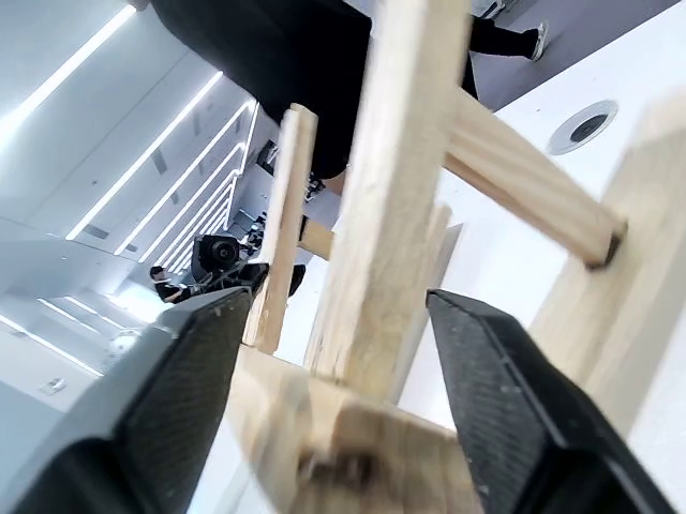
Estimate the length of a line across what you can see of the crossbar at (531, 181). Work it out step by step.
Actual size ≈ 3.1 cm
Edges: (509, 211), (548, 159)
Size in pixels = √((548 − 509)² + (211 − 159)²) = 65 px
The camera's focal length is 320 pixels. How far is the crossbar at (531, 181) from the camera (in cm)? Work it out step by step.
Distance = focal length × actual size ÷ size in pixels = 320 × 3.1 ÷ 65 = 15.3 cm
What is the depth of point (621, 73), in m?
0.282
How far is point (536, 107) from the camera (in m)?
0.373
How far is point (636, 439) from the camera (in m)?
0.129
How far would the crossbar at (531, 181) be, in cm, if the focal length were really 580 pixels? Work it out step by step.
Distance = focal length × actual size ÷ size in pixels = 580 × 3.1 ÷ 65 = 27.7 cm
